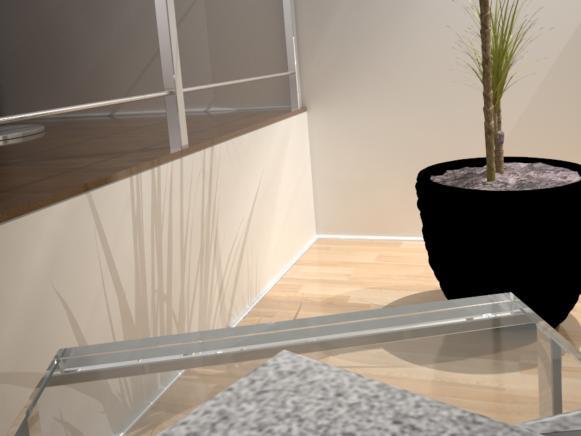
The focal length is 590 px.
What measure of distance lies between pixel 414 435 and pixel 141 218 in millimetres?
937

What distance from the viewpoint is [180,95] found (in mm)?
1227

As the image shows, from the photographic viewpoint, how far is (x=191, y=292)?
50.3 inches

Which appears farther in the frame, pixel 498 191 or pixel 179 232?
pixel 179 232

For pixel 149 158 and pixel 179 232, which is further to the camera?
pixel 179 232

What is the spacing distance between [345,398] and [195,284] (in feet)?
3.53

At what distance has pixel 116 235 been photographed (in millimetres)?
1030

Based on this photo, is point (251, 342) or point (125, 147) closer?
point (251, 342)

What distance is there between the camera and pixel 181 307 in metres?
1.24

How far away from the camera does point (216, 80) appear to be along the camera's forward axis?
2.03 metres

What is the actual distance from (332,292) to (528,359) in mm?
1173

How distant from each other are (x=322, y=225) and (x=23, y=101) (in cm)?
130

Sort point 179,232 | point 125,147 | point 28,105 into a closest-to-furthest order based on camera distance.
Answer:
point 179,232
point 125,147
point 28,105

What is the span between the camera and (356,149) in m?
1.93

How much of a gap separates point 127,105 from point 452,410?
6.95ft

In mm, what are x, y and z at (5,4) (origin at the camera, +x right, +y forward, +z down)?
(-1108, 2240, -824)

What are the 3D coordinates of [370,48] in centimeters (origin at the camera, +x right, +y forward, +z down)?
(25, 182, -53)

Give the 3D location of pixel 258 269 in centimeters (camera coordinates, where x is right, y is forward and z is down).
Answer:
(-8, 160, 13)

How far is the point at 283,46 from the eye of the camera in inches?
75.2

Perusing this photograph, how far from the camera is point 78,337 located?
96cm

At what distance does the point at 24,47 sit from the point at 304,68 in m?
1.15

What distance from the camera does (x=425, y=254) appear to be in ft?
5.96

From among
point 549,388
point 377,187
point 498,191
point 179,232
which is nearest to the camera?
point 549,388
